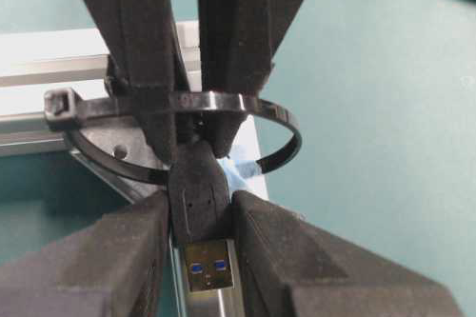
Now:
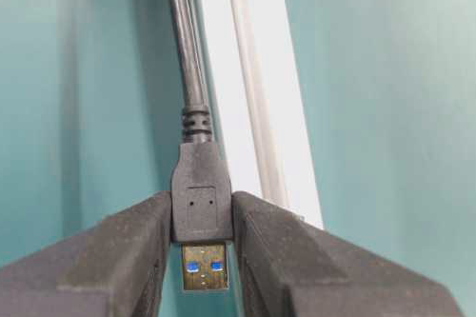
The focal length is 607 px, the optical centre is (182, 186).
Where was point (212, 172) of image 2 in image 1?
moved
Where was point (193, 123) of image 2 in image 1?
moved
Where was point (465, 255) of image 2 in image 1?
out of view
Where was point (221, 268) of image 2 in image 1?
moved
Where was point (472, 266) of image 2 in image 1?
out of view
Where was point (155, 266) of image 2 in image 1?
on the gripper
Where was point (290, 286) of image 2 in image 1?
on the gripper
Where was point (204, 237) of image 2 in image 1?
moved
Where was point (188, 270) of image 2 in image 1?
moved
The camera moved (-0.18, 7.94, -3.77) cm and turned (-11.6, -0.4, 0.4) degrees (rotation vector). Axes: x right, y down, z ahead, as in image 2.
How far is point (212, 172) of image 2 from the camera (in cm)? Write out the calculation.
Same point in image 1: it moved, so can't triangulate
Depth ≈ 14.3 cm
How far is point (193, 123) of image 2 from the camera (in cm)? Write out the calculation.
Same point in image 1: it moved, so can't triangulate
Depth ≈ 14.7 cm
